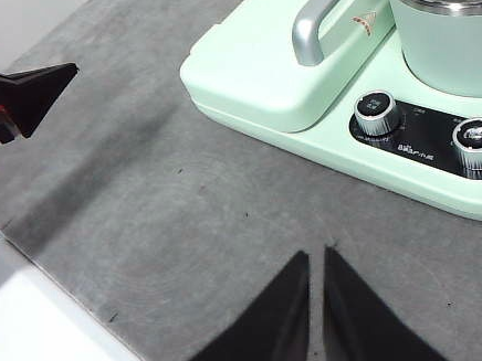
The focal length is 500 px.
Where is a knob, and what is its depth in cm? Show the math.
Position in the image: (377, 115)
Opposite edges: (367, 94), (386, 133)
Apparent span = sqrt((386 - 367)^2 + (133 - 94)^2) = 43 px
Real span: about 3.6 cm
Depth = focal length * real span / apparent span = 500 * 3.6 / 43 = 41.9 cm
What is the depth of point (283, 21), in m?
0.483
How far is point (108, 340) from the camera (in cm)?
42.0
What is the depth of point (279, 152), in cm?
49.8
